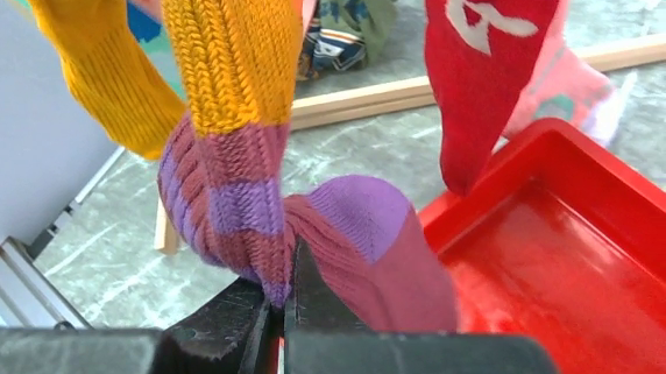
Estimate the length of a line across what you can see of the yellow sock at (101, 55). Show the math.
True size ≈ 3.8 cm
Endpoints: (64, 76), (133, 37)
Size in pixels = √((133 − 64)² + (76 − 37)²) = 79 px
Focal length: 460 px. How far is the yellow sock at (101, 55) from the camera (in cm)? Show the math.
Depth = focal length × true size / size in pixels = 460 × 3.8 / 79 = 22.1 cm
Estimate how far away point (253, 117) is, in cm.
9.4
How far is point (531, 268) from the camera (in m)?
0.40
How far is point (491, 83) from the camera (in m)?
0.24
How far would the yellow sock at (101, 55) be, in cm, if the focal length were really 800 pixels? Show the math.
Depth = focal length × true size / size in pixels = 800 × 3.8 / 79 = 38.5 cm
